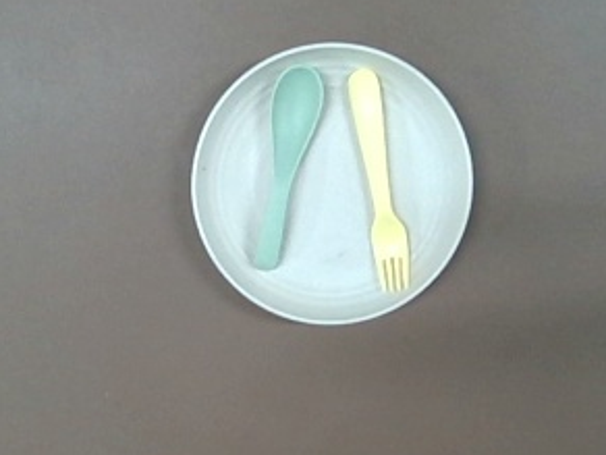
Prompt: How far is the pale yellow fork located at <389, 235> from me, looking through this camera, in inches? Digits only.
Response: 23.2

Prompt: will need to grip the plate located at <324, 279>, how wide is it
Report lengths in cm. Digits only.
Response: 20.1

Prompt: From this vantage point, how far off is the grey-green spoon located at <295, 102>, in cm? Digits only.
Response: 57.0

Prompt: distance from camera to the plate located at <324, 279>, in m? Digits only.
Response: 0.603

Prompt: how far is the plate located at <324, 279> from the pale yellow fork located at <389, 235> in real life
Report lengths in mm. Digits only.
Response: 58

